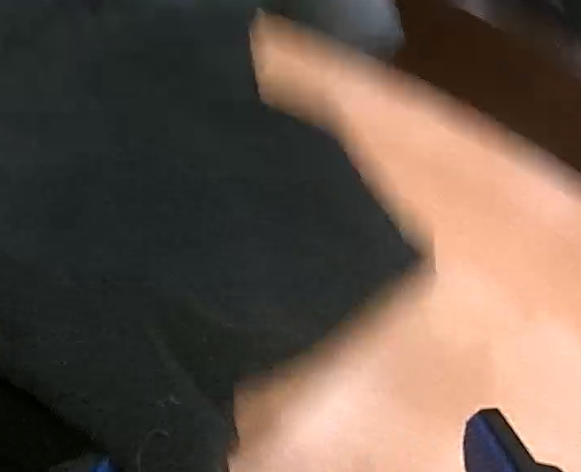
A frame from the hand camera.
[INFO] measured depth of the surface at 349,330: 238 millimetres.
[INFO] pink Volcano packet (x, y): Pink Volcano packet not visible.
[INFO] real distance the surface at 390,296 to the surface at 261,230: 73 millimetres.
